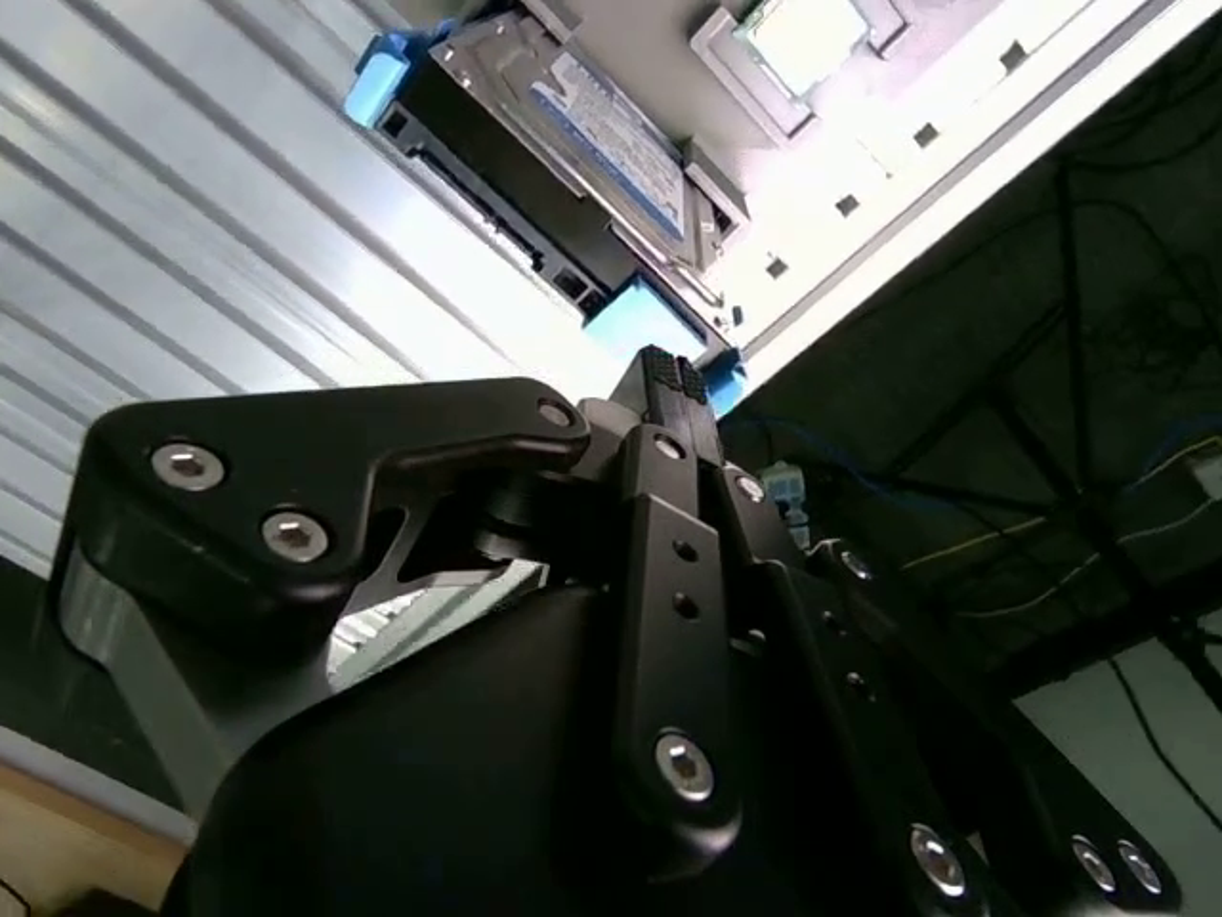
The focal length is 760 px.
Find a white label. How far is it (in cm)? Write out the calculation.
Location: (634, 153)
Endpoints: (552, 72), (683, 203)
Size in pixels = sqrt((683 - 552)^2 + (203 - 72)^2) = 185 px
True size ≈ 5.6 cm
Distance from the camera = focal length * true size / size in pixels = 760 * 5.6 / 185 = 23.0 cm
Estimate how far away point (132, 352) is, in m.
0.387
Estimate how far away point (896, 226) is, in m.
0.329
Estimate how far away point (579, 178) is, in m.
0.179
